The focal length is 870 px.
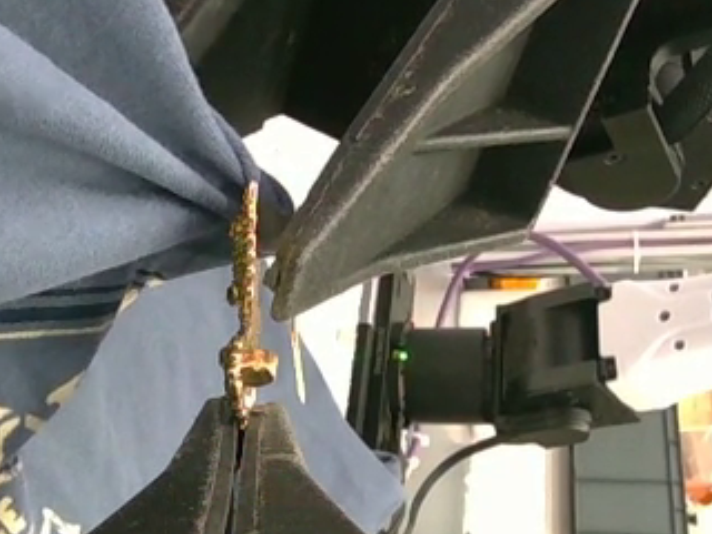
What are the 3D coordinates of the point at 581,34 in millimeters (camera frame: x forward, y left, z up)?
(171, -42, 44)

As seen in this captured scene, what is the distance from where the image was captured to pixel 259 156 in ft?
1.138

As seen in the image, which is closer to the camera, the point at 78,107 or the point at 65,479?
the point at 78,107

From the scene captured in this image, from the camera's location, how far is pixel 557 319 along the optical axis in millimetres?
520

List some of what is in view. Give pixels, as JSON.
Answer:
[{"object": "brooch", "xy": [241, 292]}]

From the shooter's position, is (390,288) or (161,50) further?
(390,288)

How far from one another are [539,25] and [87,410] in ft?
0.437

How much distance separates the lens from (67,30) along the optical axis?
124 mm

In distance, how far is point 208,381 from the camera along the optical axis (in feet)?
0.919

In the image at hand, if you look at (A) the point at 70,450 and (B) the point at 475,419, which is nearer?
(A) the point at 70,450

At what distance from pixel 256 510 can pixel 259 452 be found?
0.80 inches

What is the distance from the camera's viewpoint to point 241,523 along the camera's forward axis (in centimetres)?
8.9

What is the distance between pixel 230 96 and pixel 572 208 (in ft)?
2.355

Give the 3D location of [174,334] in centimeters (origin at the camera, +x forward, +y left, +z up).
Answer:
(25.6, 5.4, -2.0)

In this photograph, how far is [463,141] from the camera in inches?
6.26

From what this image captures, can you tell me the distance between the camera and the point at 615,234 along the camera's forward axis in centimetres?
83.7

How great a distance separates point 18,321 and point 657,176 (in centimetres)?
20.6

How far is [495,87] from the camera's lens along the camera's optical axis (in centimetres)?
17.0
